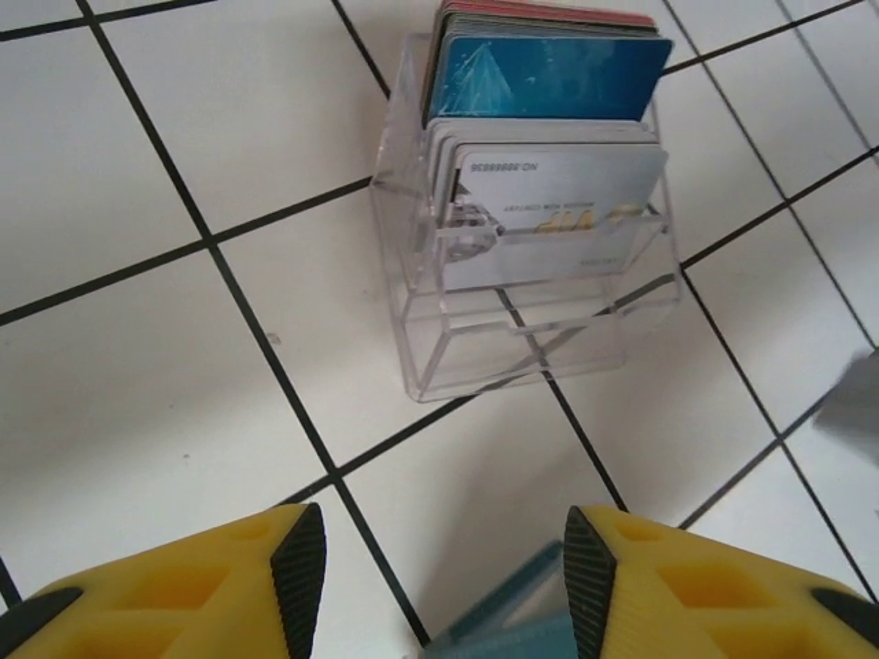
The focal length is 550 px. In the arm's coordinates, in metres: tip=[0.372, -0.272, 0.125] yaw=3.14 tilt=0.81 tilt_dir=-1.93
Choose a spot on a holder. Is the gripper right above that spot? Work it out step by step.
Holder: at (510, 625)
Where the gripper would land: (335, 510)
Offset right in the picture ≈ 0.068 m
Offset up in the picture ≈ -0.043 m
Picture right, in the arm's axes = (cos(yaw), sin(yaw)) = (cos(3.14), sin(3.14)) = (-1.000, 0.002)
Picture up, in the arm's axes = (-sin(yaw), cos(yaw)) = (-0.002, -1.000)
Move = offset right · picture right + offset up · picture up = 0.068 · (-1.000, 0.002) + (-0.043) · (-0.002, -1.000) = (-0.068, 0.043) m
Goal = tip + move = (0.372, -0.272) + (-0.068, 0.043) = (0.304, -0.229) m
Length of the move = √((-0.068)² + 0.043²) = 0.080 m
Lined up (within 0.02 m)? 0.080 ≥ 0.02, so no
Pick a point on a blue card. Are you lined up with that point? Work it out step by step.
Blue card: at (550, 77)
Where the gripper would land: (335, 510)
Offset right in the picture ≈ 0.052 m
Offset up in the picture ≈ 0.140 m
Picture right, in the arm's axes = (cos(yaw), sin(yaw)) = (cos(3.14), sin(3.14)) = (-1.000, 0.002)
Picture up, in the arm's axes = (-sin(yaw), cos(yaw)) = (-0.002, -1.000)
Move = offset right · picture right + offset up · picture up = 0.052 · (-1.000, 0.002) + 0.140 · (-0.002, -1.000) = (-0.052, -0.140) m
Goal = tip + move = (0.372, -0.272) + (-0.052, -0.140) = (0.320, -0.412) m
Length of the move = √((-0.052)² + (-0.140)²) = 0.149 m
Lined up (within 0.02 m)? 0.149 ≥ 0.02, so no
